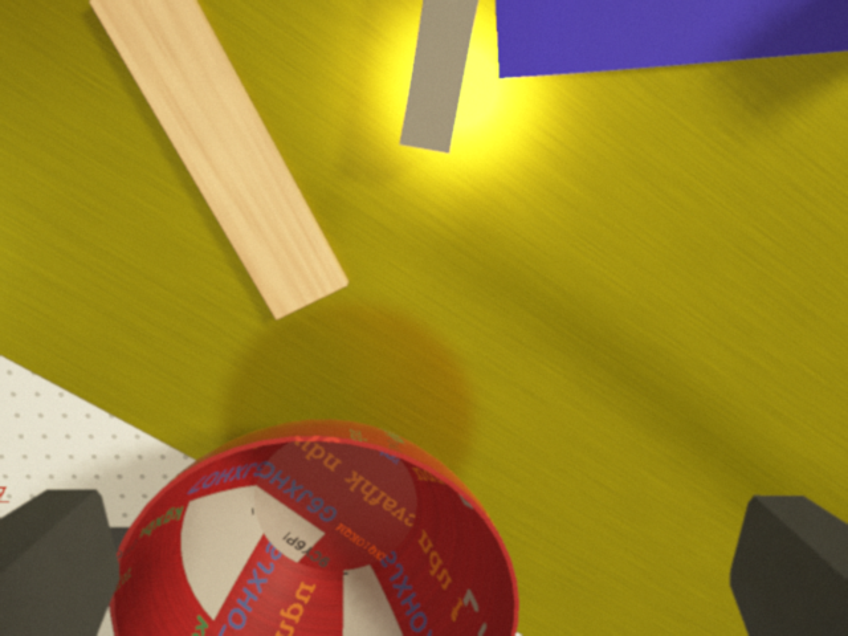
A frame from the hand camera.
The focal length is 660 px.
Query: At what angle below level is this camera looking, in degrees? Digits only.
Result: 72
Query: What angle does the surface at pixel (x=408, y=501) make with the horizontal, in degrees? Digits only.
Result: 1
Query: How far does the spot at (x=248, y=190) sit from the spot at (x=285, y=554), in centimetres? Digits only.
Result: 15
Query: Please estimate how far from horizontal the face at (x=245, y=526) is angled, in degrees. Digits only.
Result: 55
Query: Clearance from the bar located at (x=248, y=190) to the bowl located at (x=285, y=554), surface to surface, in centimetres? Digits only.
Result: 4
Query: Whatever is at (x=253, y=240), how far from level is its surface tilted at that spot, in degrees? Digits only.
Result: 0
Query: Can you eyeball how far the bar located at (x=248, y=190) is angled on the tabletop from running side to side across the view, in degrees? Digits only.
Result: 64
